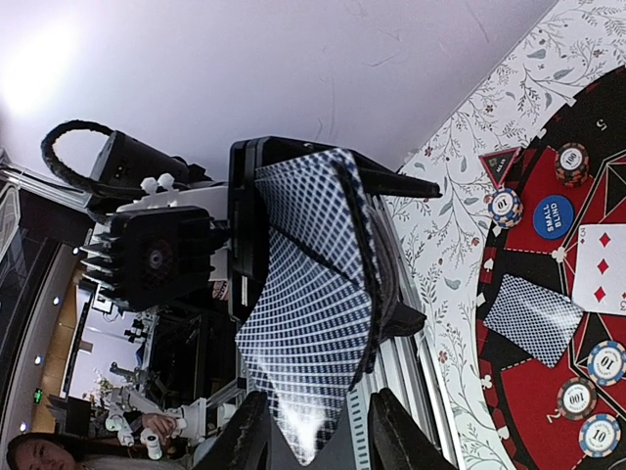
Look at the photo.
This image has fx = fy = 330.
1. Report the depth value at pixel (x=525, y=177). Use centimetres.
About 33.3 centimetres.
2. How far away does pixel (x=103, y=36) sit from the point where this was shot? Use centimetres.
Somewhere near 38.3 centimetres.
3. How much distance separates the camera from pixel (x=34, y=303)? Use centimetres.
Close to 321.7 centimetres.
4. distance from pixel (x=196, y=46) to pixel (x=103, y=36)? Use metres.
~0.158 metres
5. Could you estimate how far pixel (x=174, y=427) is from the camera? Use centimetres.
77.5 centimetres from the camera.
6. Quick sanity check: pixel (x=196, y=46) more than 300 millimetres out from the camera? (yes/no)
yes
